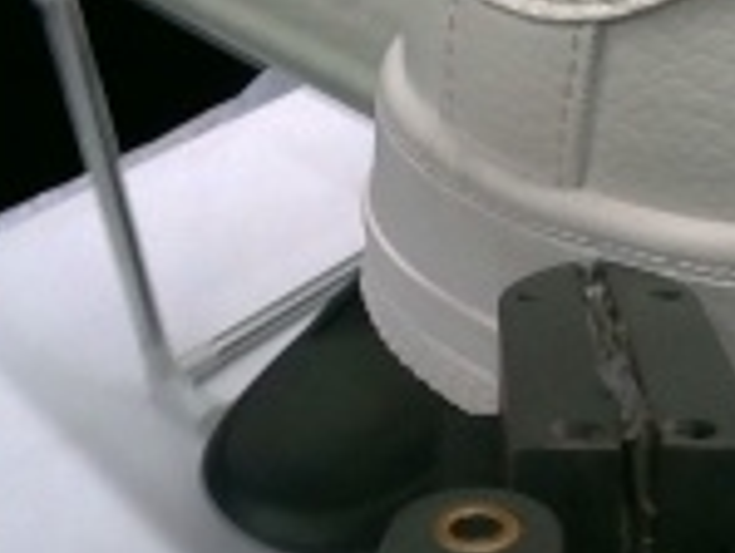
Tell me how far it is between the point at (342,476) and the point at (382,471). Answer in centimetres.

Looks like 1.2 cm.

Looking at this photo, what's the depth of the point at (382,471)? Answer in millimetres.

339 mm, roughly.

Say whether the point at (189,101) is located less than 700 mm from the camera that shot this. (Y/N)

N

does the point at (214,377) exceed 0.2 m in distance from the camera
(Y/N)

Y

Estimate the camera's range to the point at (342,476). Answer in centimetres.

Somewhere near 34.0 cm.

